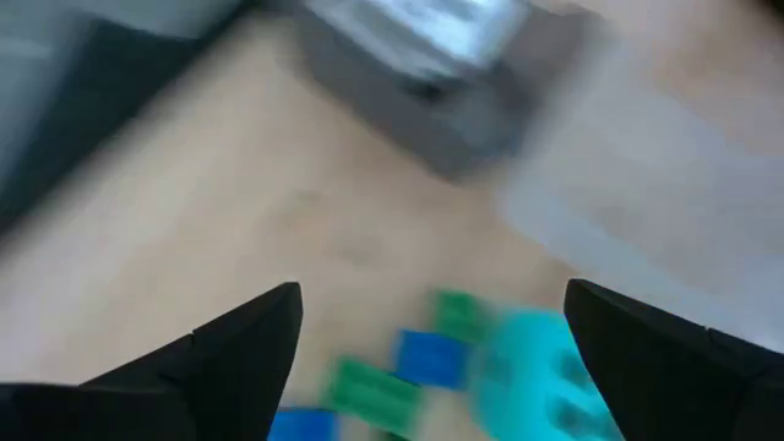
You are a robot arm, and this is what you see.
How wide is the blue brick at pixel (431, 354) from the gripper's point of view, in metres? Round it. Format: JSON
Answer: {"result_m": 0.03}
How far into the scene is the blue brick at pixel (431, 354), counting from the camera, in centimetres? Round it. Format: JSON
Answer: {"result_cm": 26}
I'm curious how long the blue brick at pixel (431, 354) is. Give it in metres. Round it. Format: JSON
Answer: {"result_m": 0.05}
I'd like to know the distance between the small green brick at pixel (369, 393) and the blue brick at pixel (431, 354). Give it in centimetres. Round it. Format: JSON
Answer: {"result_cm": 5}
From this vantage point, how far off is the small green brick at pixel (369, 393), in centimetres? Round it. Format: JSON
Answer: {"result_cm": 26}
